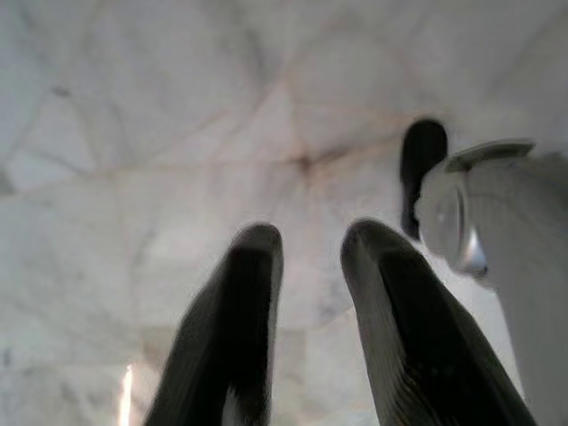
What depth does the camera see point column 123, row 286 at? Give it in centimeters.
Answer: 77.6 cm.
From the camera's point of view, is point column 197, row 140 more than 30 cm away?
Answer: Yes.
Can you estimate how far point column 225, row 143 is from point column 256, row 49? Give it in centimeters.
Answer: 16.7 cm.
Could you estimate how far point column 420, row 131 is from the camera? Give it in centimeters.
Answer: 53.1 cm.
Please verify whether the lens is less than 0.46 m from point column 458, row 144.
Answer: No.
